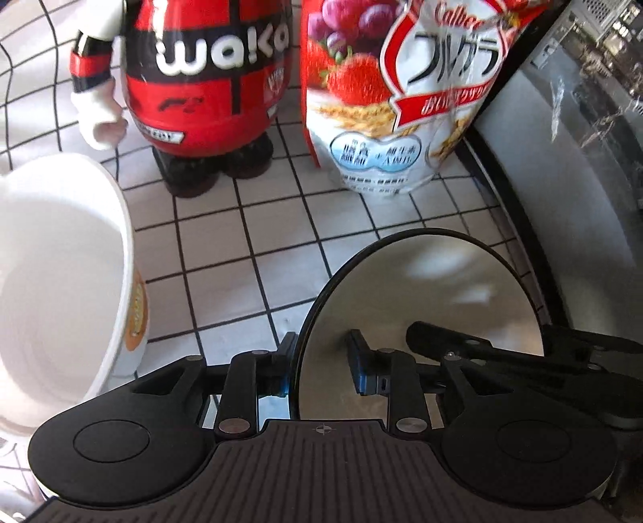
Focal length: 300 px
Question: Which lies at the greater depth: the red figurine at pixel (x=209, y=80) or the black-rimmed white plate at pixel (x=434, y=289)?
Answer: the black-rimmed white plate

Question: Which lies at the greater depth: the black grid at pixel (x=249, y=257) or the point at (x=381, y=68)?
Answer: the black grid at pixel (x=249, y=257)

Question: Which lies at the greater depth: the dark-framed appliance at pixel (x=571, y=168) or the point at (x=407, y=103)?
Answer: the dark-framed appliance at pixel (x=571, y=168)

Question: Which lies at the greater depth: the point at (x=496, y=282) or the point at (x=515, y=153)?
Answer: the point at (x=515, y=153)

